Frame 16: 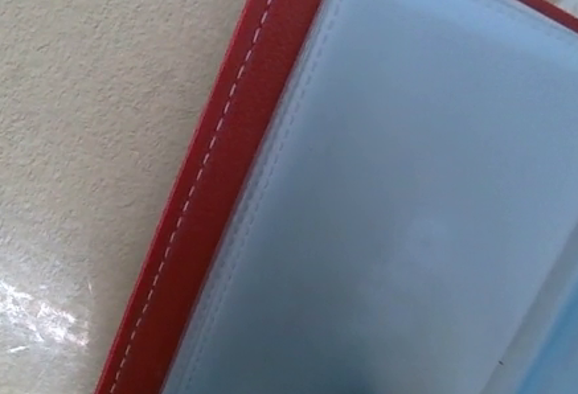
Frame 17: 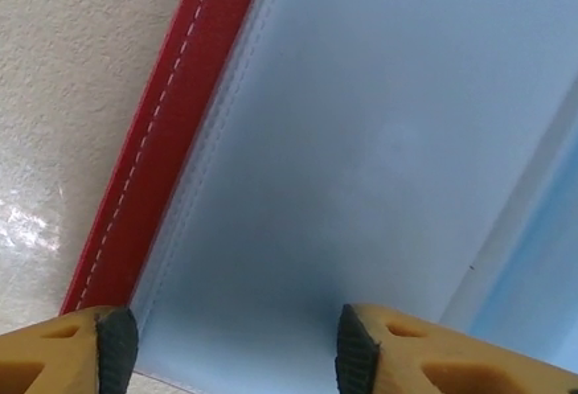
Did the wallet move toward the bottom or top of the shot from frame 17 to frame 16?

Bottom

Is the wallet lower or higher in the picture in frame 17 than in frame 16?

Higher

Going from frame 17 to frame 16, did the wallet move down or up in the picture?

Down

